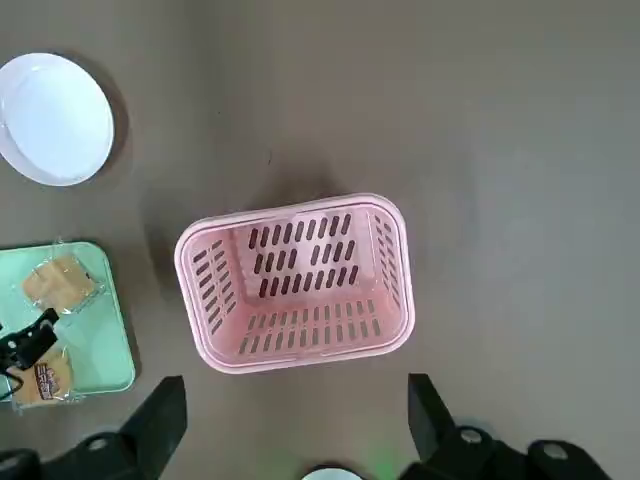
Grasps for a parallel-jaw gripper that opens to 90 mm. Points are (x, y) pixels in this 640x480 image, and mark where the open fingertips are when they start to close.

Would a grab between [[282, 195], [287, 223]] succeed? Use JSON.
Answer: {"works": true}

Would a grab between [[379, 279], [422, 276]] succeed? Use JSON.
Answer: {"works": true}

